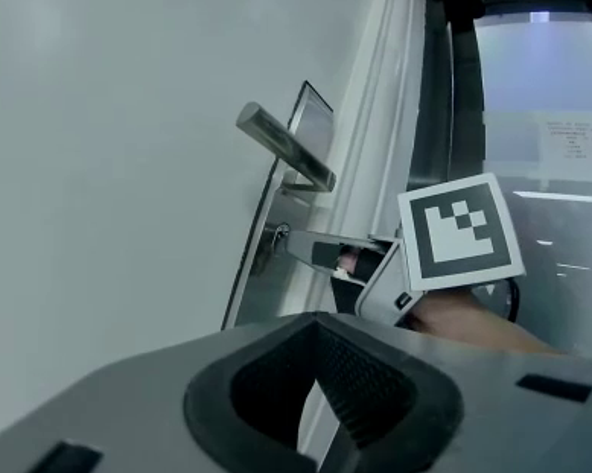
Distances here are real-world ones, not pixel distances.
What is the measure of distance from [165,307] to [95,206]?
4.24 inches

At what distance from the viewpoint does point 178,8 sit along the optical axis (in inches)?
5.31

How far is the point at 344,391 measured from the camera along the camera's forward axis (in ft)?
0.297

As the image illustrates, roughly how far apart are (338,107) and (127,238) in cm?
33.2

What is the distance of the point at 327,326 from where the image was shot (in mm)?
99

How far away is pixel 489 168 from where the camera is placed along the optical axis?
515 mm

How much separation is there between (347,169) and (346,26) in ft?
0.891

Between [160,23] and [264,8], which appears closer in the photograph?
[160,23]

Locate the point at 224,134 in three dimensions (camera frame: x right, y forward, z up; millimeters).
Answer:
(-72, 207, 99)

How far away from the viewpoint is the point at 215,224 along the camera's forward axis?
221 millimetres

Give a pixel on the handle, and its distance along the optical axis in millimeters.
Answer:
[283, 146], 181 millimeters

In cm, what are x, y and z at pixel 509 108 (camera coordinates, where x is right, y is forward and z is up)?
(68.2, 49.0, 38.8)

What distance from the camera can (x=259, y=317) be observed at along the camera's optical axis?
0.274m

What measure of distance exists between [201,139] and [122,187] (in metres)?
0.081

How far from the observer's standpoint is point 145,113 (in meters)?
0.151

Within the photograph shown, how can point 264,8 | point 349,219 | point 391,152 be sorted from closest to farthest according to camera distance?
point 264,8 → point 349,219 → point 391,152

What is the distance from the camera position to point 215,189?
21.3 centimetres

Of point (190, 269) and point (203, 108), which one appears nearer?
point (203, 108)
